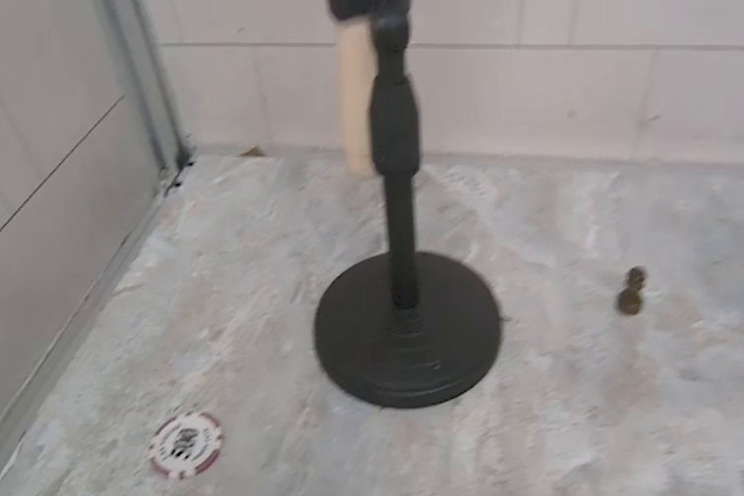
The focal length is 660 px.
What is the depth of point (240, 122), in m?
0.570
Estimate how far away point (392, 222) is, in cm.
36.3
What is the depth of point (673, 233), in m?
0.446
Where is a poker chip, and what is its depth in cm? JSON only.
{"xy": [188, 447], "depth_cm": 36.3}
